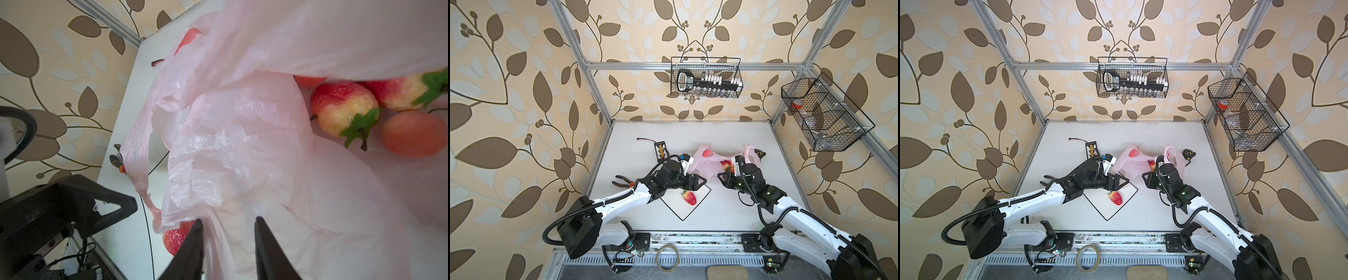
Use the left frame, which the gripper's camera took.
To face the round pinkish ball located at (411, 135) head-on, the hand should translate 17 cm right and 2 cm up.
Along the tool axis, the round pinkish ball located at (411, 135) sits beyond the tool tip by 6 cm.
